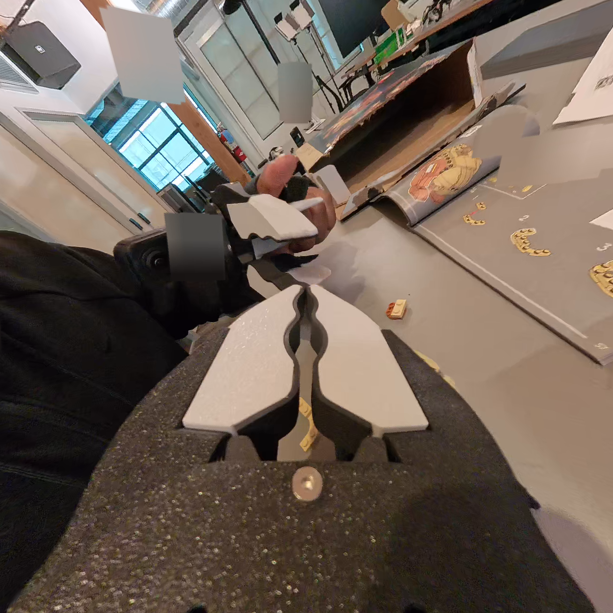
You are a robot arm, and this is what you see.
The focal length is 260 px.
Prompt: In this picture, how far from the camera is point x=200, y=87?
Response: 4.88 m

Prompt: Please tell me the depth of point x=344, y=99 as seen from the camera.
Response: 4.09 m

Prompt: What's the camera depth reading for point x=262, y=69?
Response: 5.00 m

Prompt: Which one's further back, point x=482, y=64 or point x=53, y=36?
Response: point x=53, y=36

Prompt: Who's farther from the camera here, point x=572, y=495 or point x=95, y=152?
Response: point x=95, y=152

